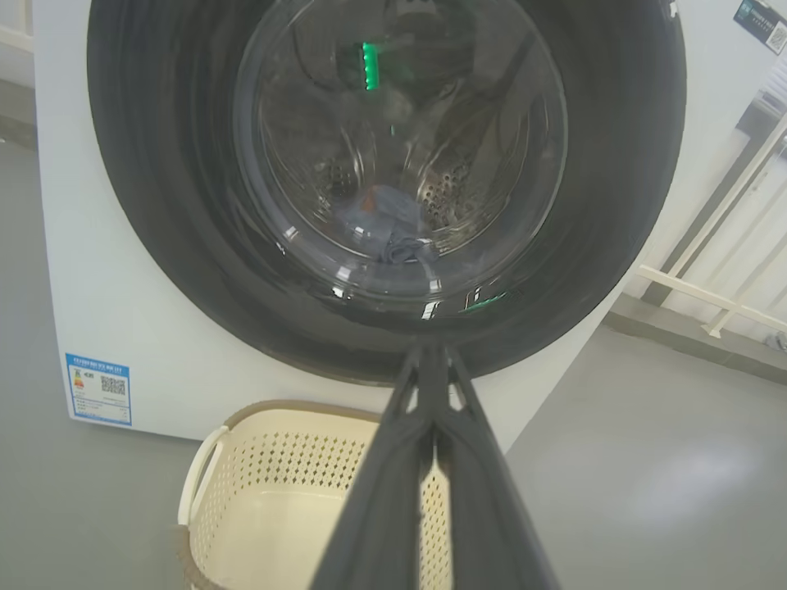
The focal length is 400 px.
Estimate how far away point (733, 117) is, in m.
0.365
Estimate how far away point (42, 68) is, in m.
0.281
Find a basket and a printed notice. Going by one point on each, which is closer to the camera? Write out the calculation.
Basket: pixel (271, 474), depth: about 50.1 cm
Printed notice: pixel (101, 388), depth: about 44.7 cm
Compare the depths: 44.7 < 50.1
Answer: printed notice
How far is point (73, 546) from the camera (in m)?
0.380
